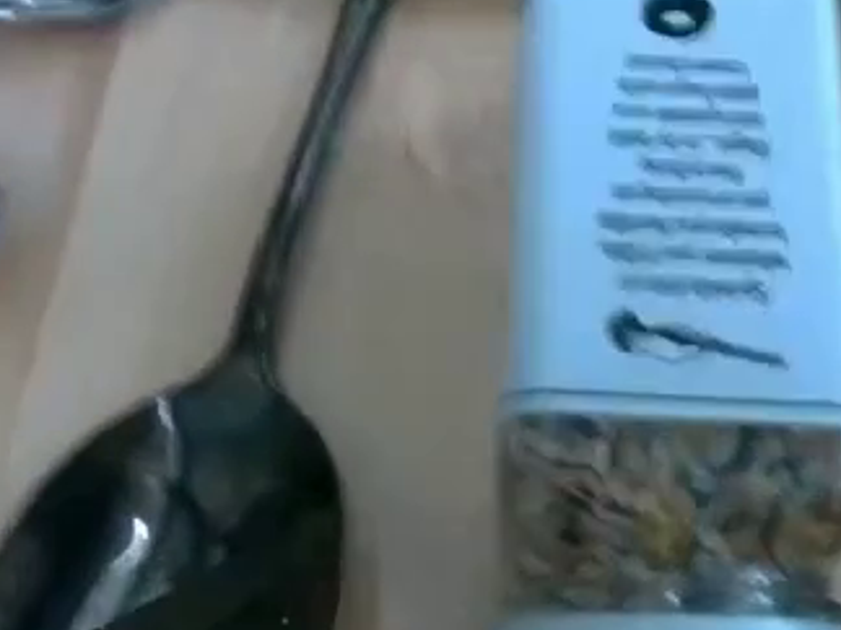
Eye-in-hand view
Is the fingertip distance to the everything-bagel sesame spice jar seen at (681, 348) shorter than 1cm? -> Nope.
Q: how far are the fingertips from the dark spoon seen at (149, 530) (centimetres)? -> roughly 6.0cm
